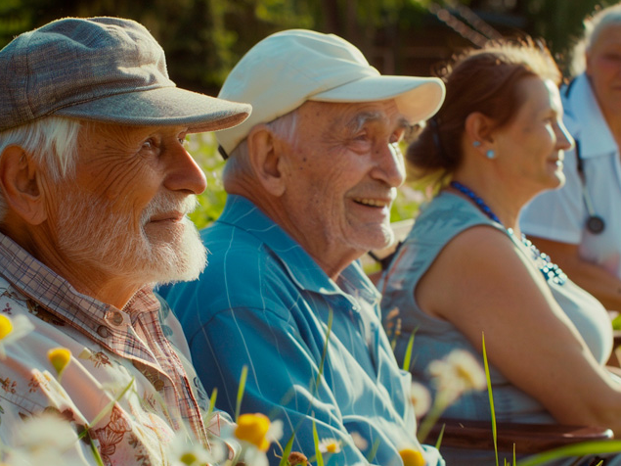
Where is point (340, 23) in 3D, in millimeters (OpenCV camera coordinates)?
(842, -5822, 23488)

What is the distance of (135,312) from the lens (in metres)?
1.81

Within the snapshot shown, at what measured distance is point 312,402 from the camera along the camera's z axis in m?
1.83

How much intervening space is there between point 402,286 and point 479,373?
48 cm

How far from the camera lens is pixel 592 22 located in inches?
182

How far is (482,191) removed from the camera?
306 centimetres

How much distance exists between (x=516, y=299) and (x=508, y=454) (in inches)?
18.5

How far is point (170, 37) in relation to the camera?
2128 cm

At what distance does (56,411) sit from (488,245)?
172 centimetres

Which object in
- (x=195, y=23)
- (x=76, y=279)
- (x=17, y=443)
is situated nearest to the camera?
(x=17, y=443)

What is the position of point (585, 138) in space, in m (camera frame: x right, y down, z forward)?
(1.38, -0.48, 4.30)

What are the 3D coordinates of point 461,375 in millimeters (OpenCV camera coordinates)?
(429, 406, 2420)

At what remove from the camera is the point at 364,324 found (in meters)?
2.43

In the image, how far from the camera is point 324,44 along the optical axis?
250cm

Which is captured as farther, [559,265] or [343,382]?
[559,265]

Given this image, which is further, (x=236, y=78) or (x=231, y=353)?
(x=236, y=78)

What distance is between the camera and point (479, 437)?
2429mm

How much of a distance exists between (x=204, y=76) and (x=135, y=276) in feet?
70.0

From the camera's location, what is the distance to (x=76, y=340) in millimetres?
1539

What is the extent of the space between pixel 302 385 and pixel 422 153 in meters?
1.44

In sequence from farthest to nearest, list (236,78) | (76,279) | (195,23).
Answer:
1. (195,23)
2. (236,78)
3. (76,279)

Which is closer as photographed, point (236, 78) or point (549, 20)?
point (236, 78)

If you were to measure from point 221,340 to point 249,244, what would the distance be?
1.12 feet
